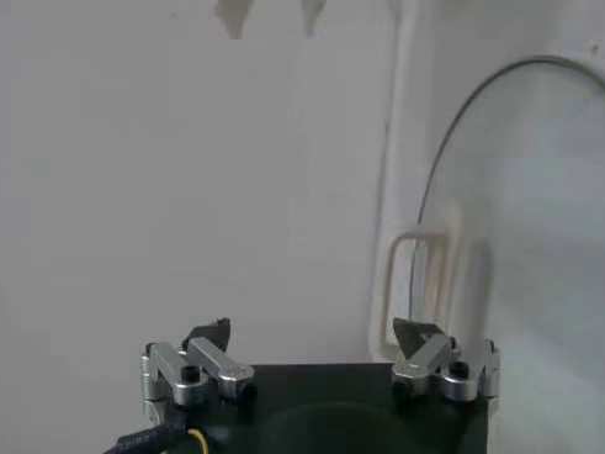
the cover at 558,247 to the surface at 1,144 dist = 0.695 m.
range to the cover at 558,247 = 0.209 m.
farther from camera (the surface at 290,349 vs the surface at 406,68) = The surface at 290,349.
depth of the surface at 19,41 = 0.560 m.
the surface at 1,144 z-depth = 0.579 m.
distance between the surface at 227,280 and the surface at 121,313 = 0.175 m.
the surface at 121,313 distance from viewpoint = 0.617 m.
